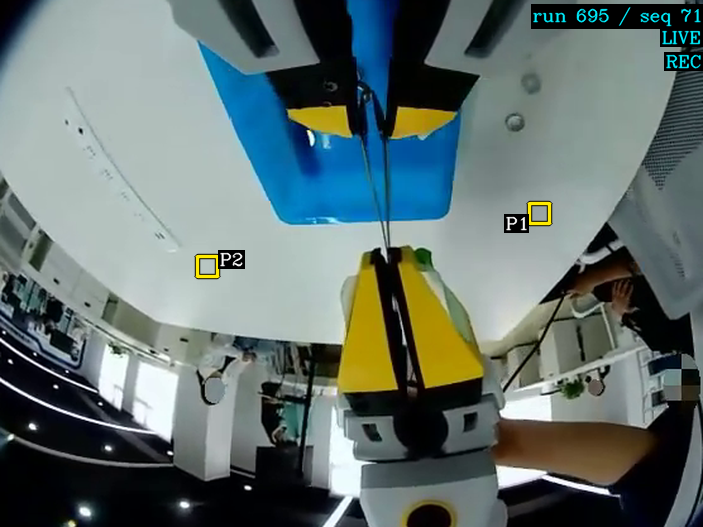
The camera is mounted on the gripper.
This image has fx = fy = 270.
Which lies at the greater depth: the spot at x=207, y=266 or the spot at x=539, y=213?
The spot at x=207, y=266
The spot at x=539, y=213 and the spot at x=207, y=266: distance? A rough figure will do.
46 cm
